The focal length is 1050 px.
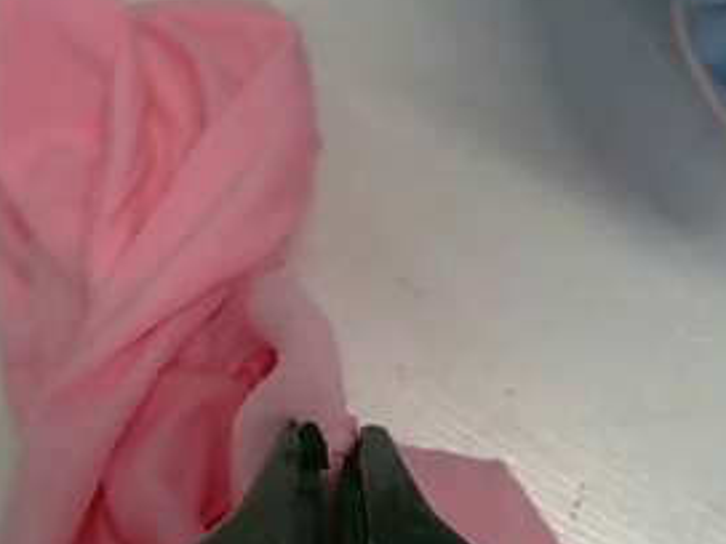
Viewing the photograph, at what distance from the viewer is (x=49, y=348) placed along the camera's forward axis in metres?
0.361

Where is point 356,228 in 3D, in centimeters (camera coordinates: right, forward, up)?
(-0.3, 38.6, 1.6)

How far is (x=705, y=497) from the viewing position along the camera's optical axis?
36.7 cm

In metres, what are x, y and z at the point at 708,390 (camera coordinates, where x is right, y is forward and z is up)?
(0.123, 0.376, -0.042)

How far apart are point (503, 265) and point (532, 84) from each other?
2.84 inches

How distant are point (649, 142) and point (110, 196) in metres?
0.199

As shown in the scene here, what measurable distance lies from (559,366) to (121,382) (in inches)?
6.03

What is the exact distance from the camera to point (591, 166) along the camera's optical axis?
394mm

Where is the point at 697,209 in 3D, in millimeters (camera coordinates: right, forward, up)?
(124, 391, 23)

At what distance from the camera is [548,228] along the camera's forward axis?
0.388 metres

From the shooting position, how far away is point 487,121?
0.397 meters

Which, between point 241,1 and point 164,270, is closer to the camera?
point 164,270

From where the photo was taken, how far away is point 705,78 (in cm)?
37.5

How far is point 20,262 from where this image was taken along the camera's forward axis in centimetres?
37.1

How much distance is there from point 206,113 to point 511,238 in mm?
119

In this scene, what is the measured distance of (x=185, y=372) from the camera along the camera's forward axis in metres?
0.356

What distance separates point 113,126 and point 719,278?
0.739ft

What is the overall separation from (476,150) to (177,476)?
16.1 cm

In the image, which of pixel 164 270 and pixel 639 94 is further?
pixel 639 94

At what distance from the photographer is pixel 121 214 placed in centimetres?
36.5
